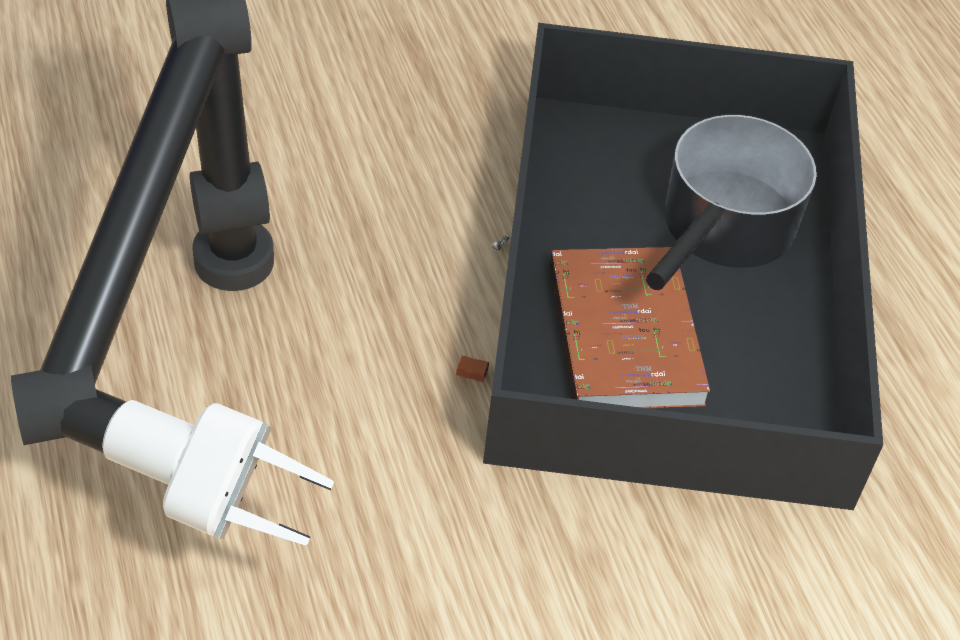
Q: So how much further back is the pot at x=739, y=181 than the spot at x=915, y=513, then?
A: about 0.30 m
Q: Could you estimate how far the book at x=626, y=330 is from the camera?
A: about 1.78 m
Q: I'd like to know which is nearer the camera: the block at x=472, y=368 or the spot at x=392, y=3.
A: the block at x=472, y=368
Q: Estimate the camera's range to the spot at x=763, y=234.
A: about 1.85 m
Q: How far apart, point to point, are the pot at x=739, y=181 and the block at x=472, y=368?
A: about 0.47 m
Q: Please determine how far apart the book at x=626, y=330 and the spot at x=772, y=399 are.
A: about 0.18 m
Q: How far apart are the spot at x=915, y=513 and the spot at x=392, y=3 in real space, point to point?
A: about 1.00 m
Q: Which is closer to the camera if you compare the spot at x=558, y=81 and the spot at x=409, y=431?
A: the spot at x=409, y=431
